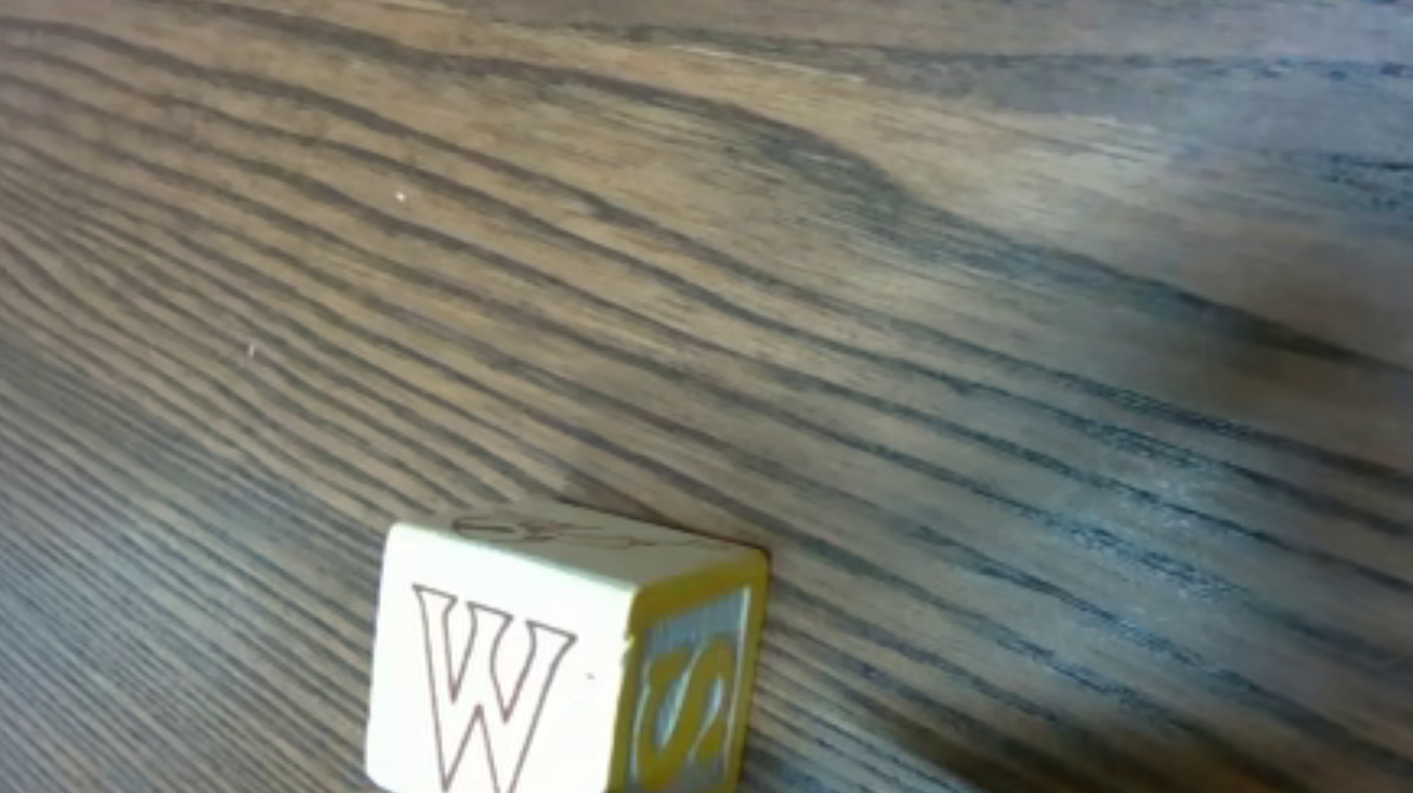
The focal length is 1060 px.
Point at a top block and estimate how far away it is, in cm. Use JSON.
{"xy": [570, 615], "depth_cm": 9.7}
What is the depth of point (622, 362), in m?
0.13
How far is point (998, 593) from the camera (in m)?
0.10
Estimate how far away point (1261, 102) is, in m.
0.09
